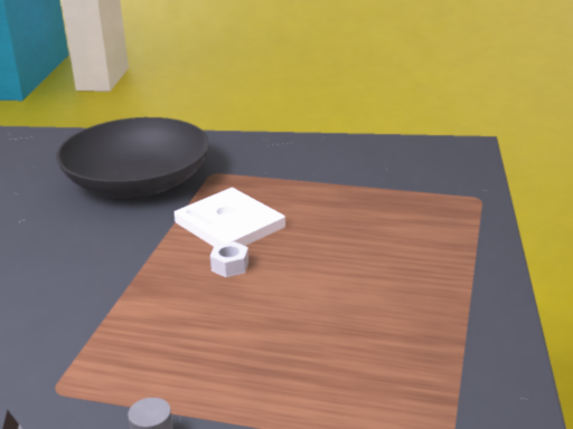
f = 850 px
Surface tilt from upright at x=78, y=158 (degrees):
43°
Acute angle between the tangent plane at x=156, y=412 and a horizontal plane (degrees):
0°
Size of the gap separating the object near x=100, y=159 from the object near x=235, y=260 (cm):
12.0cm
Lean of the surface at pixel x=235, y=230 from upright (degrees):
89°
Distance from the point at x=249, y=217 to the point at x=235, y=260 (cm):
8.7cm
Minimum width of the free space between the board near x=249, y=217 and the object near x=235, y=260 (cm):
0.7cm
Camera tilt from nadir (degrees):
60°
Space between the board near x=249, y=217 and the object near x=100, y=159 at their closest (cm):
3.4cm
